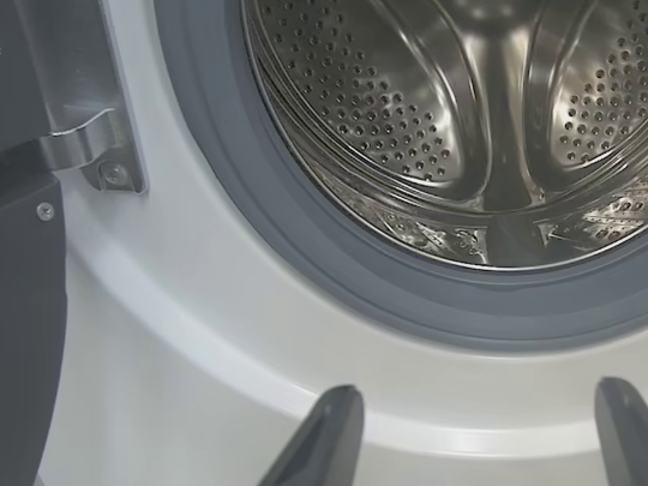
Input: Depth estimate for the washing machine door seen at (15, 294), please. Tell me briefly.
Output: It's roughly 25.7 cm from the lens.
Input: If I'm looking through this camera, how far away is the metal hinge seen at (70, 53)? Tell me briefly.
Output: Its depth is about 26.8 cm.
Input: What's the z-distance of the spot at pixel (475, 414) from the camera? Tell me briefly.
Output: 36.9 cm.
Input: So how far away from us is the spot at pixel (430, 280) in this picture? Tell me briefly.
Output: About 34.9 cm from the camera.
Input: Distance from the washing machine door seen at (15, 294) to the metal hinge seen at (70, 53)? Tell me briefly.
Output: Looks like 9.5 cm.
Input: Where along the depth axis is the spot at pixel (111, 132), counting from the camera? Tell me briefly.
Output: Estimated at 29.0 cm.
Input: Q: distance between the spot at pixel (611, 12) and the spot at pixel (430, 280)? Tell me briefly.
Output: Straight line: 34.7 cm.
